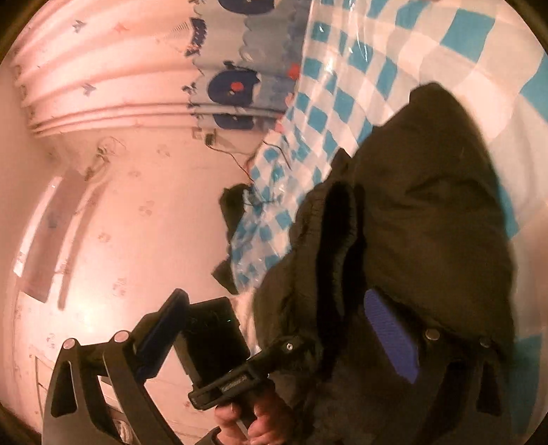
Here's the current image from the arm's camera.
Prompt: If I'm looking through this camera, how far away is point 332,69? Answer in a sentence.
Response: Point 332,69 lies at roughly 38.6 centimeters from the camera.

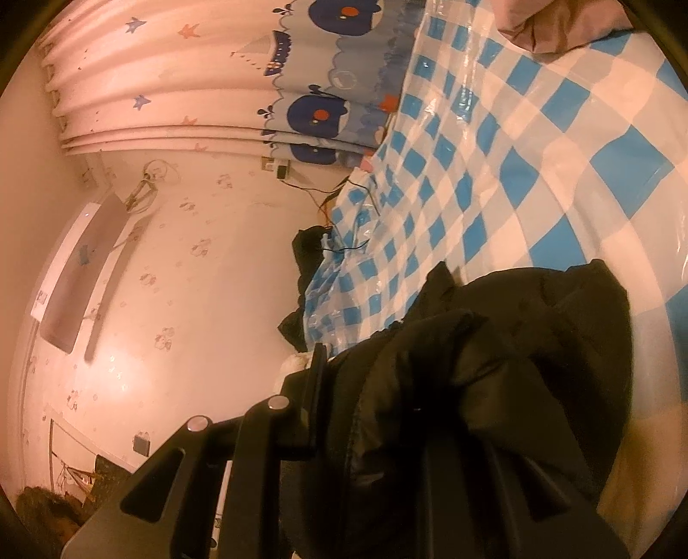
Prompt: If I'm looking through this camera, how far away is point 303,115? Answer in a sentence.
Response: Point 303,115 lies at roughly 85.0 centimeters from the camera.

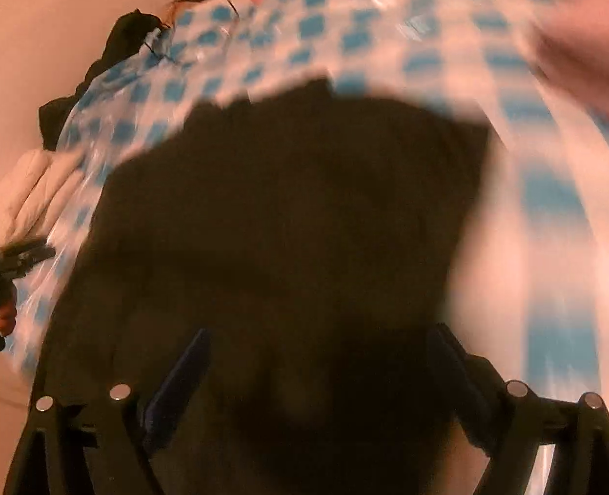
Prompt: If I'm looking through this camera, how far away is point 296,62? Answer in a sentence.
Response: Point 296,62 lies at roughly 46.2 centimeters from the camera.

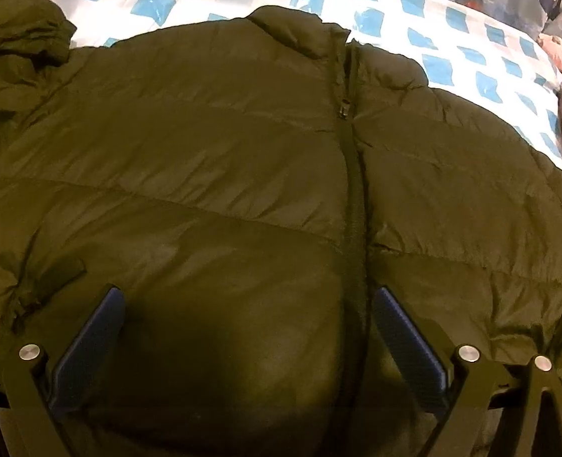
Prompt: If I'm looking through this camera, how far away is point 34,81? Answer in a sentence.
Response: Point 34,81 lies at roughly 16.9 centimeters from the camera.

